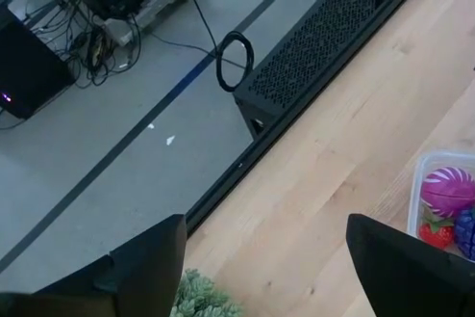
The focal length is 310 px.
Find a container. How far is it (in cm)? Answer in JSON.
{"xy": [474, 164], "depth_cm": 33.2}
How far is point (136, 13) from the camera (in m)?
1.98
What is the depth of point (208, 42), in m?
1.92
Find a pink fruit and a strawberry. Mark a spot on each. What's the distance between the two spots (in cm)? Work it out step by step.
Pink fruit: pixel (448, 192), depth ≈ 32.5 cm
Strawberry: pixel (436, 231), depth ≈ 32.4 cm
Gap in the image plane ≈ 4.4 cm
Depth gap = 32.5 - 32.4 = 0.1 cm
Total distance = √(gap in the image plane² + depth gap²) = √(4.4² + 0.1²) = 4.4 cm
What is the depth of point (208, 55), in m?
1.88
